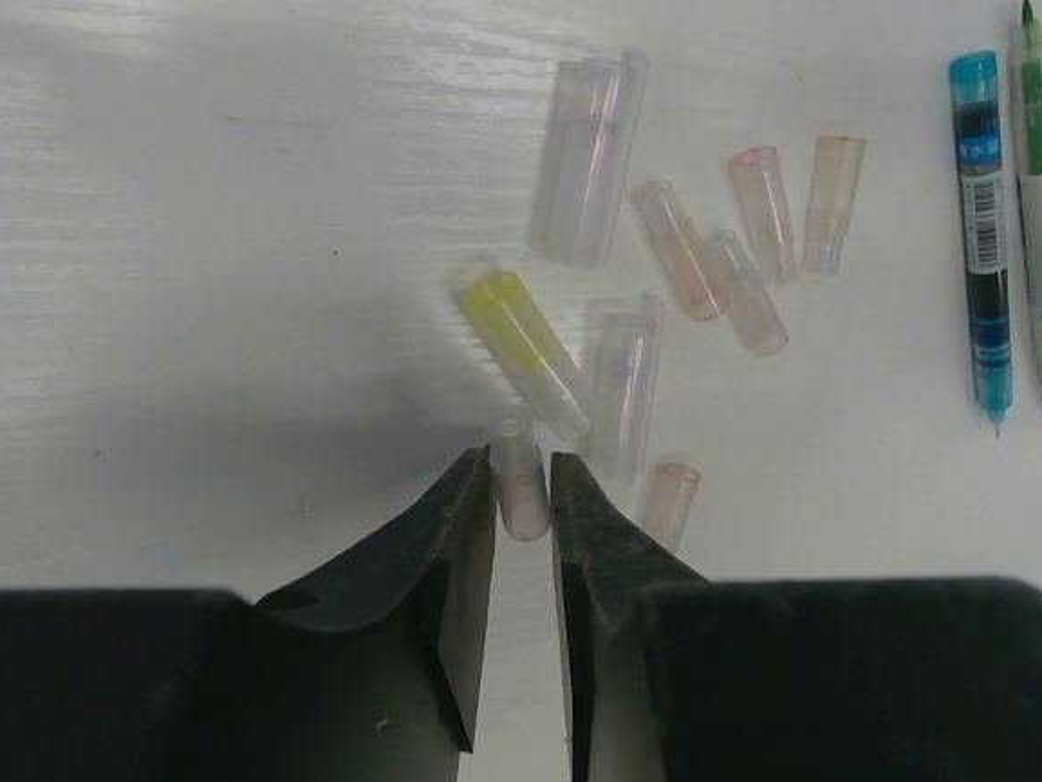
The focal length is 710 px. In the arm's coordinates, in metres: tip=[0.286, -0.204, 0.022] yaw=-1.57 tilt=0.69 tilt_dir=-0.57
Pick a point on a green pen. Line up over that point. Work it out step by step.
Green pen: at (1037, 112)
Spot straight below the gripper: (506, 446)
Gap right in the image ≈ 0.155 m
Gap up in the image ≈ 0.071 m
Image right, in the arm's axes = (cos(yaw), sin(yaw)) = (cos(-1.57), sin(-1.57)) = (0.001, -1.000)
Image up, in the arm's axes = (-sin(yaw), cos(yaw)) = (1.000, 0.001)
Move = gap right · image right + gap up · image up = 0.155 · (0.001, -1.000) + 0.071 · (1.000, 0.001) = (0.071, -0.155) m
New position = tip + move = (0.286, -0.204) + (0.071, -0.155) = (0.357, -0.359) m
Distance to move = √(0.071² + (-0.155)²) = 0.170 m
Lined up already (within 0.02 m)? 0.170 ≥ 0.02, so no
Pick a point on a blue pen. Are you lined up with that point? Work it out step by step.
Blue pen: at (976, 69)
Spot straight below the gripper: (506, 446)
Gap right in the image ≈ 0.124 m
Gap up in the image ≈ 0.081 m
Image right, in the arm's axes = (cos(yaw), sin(yaw)) = (cos(-1.57), sin(-1.57)) = (0.001, -1.000)
Image up, in the arm's axes = (-sin(yaw), cos(yaw)) = (1.000, 0.001)
Move = gap right · image right + gap up · image up = 0.124 · (0.001, -1.000) + 0.081 · (1.000, 0.001) = (0.081, -0.124) m
New position = tip + move = (0.286, -0.204) + (0.081, -0.124) = (0.367, -0.328) m
Distance to move = √(0.081² + (-0.124)²) = 0.148 m
Lined up (within 0.02 m)? 0.148 ≥ 0.02, so no
